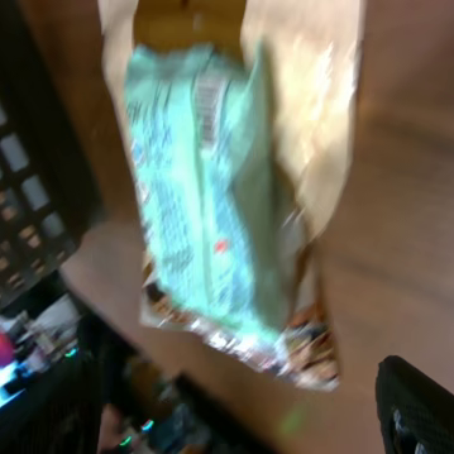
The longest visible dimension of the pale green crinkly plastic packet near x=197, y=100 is 11.8 centimeters.
